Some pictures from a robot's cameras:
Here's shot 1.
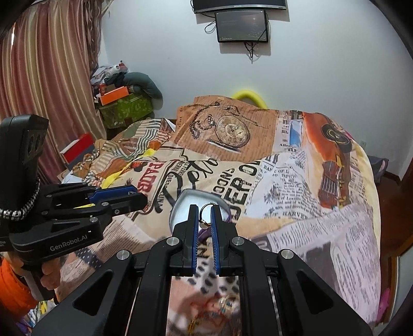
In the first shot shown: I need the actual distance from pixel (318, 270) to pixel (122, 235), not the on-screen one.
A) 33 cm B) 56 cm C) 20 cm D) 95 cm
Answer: A)
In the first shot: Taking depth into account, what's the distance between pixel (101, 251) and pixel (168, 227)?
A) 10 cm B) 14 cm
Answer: B)
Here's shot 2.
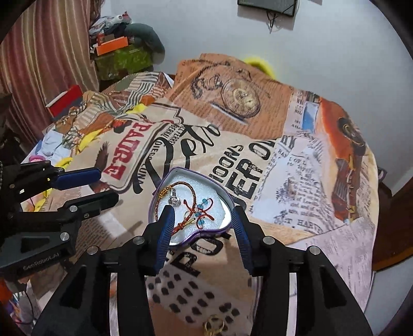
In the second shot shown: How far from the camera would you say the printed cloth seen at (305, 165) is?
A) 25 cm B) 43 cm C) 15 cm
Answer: A)
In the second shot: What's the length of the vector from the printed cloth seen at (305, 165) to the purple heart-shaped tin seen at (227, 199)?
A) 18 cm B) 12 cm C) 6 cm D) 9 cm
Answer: A)
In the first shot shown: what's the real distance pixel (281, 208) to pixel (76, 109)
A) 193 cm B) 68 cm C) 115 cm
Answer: A)
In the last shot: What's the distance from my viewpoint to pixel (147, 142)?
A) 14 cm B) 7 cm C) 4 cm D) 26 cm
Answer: D)
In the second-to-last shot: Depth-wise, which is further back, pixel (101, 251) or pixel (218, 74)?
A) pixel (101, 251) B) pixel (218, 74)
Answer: B)
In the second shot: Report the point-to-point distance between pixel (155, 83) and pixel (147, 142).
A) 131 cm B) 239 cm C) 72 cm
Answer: C)
